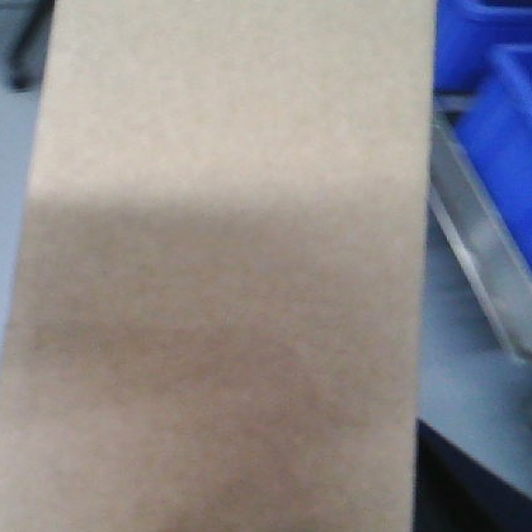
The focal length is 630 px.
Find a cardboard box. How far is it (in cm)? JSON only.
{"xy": [217, 319], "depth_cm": 8.6}
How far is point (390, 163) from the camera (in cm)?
9.1
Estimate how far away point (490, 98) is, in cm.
100.7
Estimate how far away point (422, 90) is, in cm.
9.1
